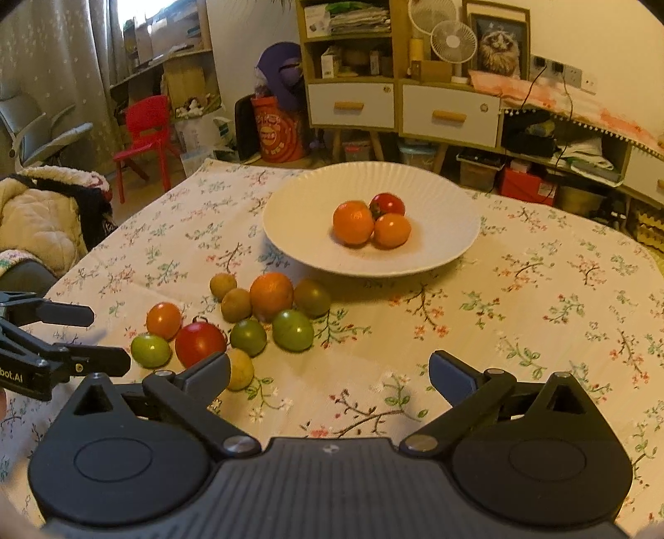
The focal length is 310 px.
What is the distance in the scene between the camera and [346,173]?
353mm

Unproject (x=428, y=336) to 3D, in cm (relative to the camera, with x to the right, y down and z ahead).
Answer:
(7.1, 3.9, 21.3)

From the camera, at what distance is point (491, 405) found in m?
0.07

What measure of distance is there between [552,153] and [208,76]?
1867mm

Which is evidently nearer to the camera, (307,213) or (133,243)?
(307,213)

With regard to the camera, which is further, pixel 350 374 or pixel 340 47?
pixel 340 47

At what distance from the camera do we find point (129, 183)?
1.55m

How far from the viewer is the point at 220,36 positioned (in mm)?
1260

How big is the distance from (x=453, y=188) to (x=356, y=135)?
1.02 meters

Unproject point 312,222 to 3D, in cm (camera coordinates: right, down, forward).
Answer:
(-1.7, -6.0, 31.0)

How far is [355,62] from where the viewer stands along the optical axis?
1037 mm

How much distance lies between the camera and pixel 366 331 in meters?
0.22

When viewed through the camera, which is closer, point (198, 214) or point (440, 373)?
point (440, 373)

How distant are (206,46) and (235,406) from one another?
77.63 inches

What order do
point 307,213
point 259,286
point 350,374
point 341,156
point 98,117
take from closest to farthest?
point 350,374, point 259,286, point 307,213, point 341,156, point 98,117

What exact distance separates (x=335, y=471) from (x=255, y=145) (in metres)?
1.61

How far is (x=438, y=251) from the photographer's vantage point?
0.25 m

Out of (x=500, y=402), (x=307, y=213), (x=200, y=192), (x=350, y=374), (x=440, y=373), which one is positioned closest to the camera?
(x=500, y=402)

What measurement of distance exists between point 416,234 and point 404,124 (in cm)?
92.5

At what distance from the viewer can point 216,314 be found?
254mm

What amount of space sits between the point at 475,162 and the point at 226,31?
58.50 inches

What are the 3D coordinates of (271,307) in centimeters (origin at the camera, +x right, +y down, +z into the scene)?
(-4.4, 1.9, 23.0)

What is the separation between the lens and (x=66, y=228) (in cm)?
43.1
